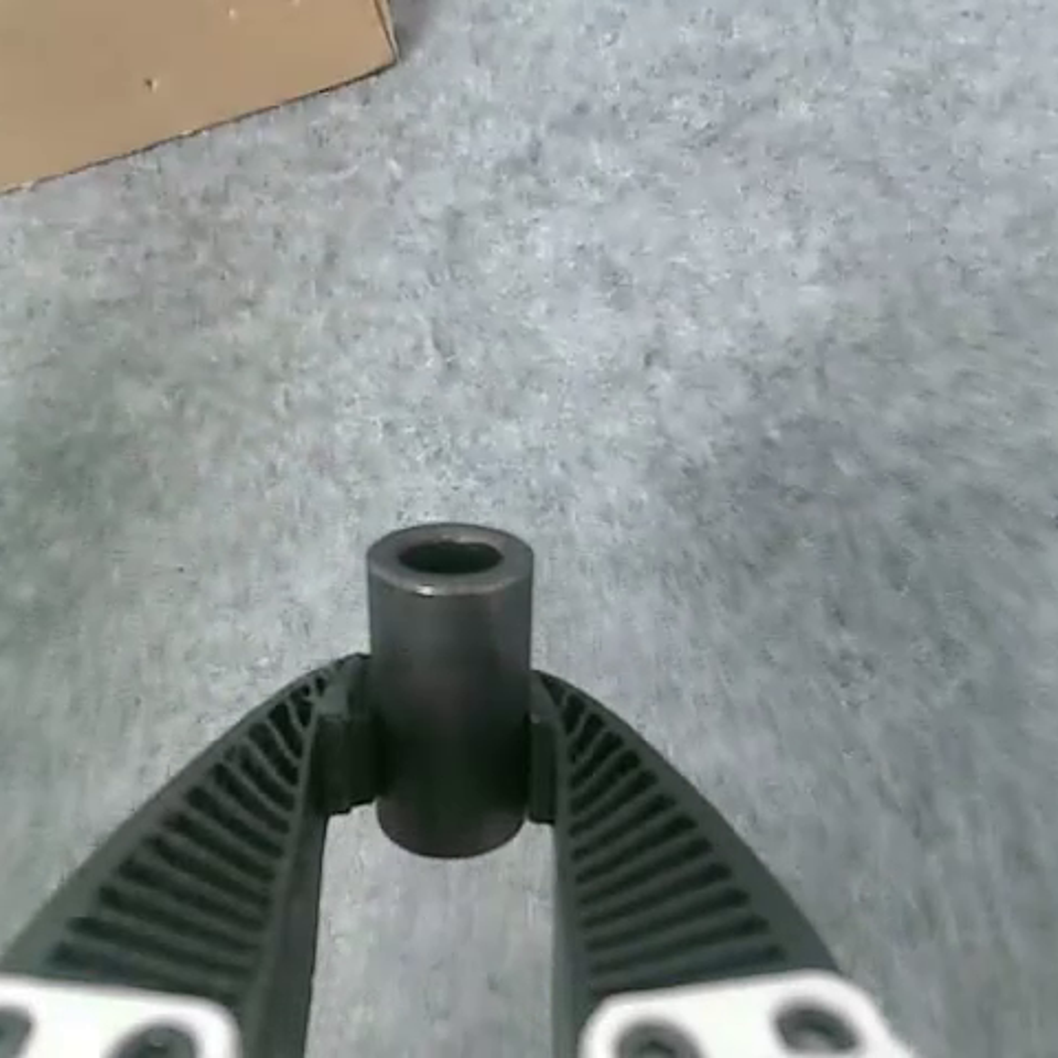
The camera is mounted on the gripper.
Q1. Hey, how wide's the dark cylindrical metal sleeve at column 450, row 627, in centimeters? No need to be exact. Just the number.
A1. 2

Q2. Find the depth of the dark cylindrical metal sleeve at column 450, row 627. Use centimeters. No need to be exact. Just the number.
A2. 12

